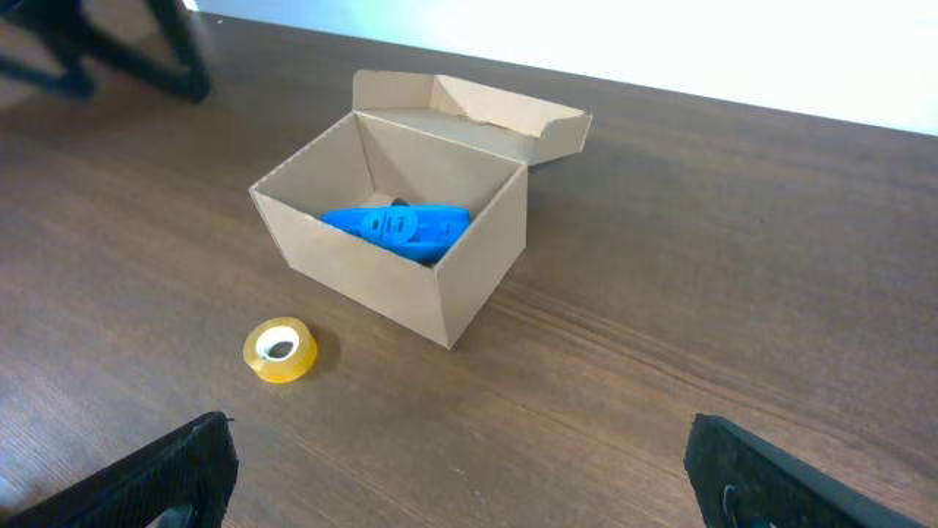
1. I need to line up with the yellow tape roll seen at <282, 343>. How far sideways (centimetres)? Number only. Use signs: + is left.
15.7
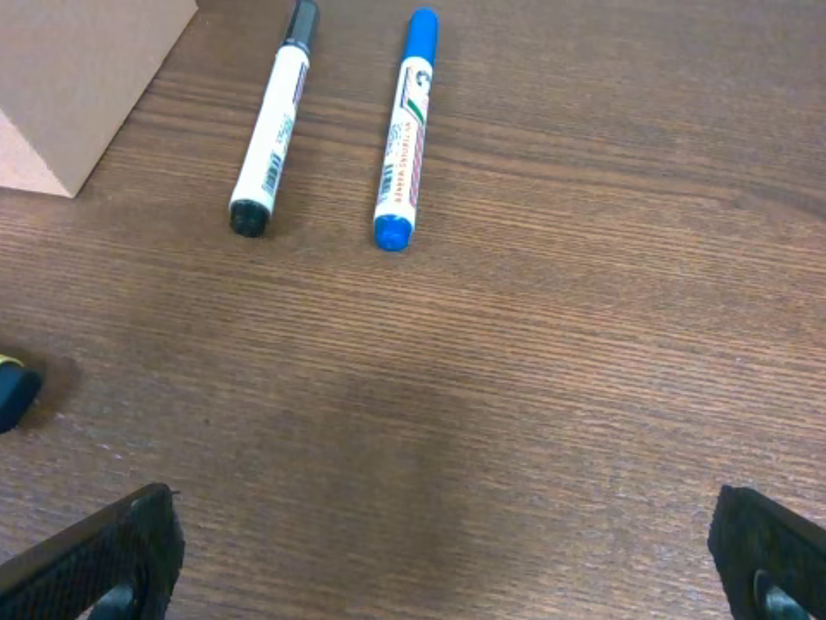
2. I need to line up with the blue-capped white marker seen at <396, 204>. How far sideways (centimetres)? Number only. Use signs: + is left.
2.2
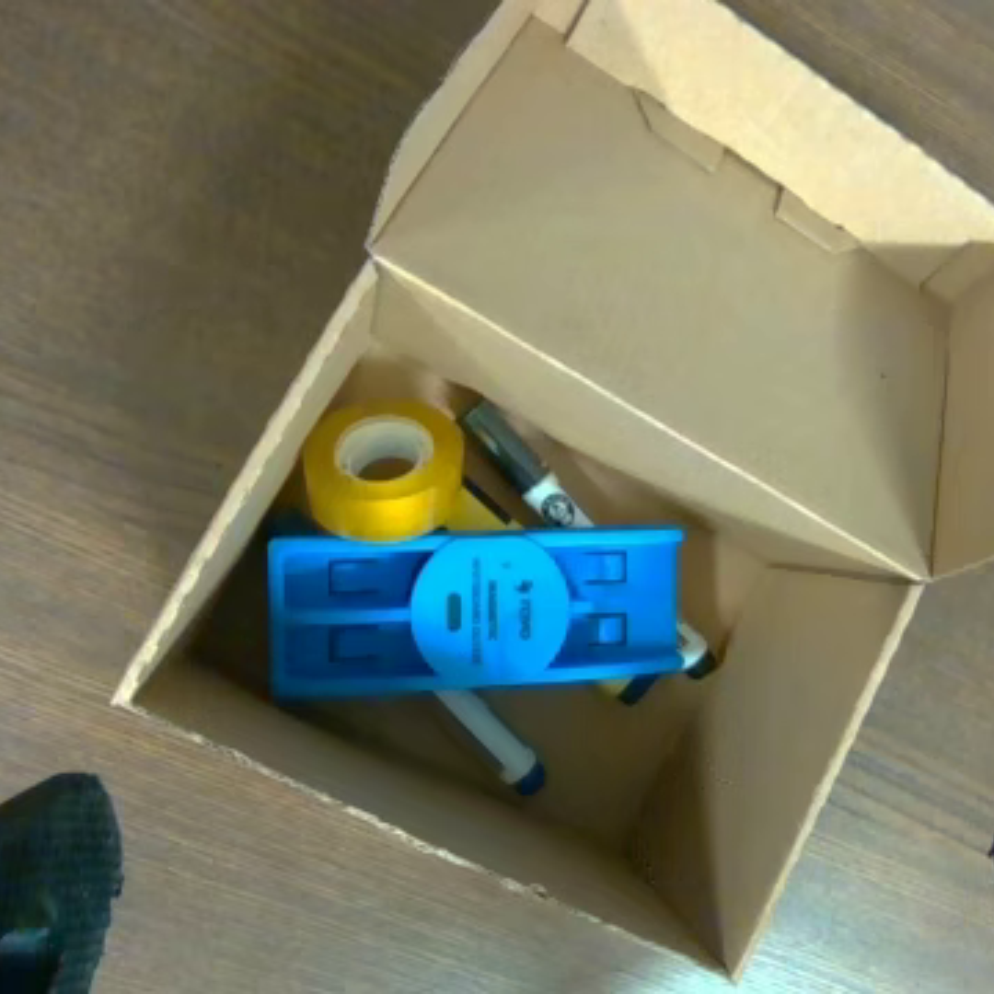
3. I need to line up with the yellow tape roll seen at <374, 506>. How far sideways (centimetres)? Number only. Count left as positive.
6.3
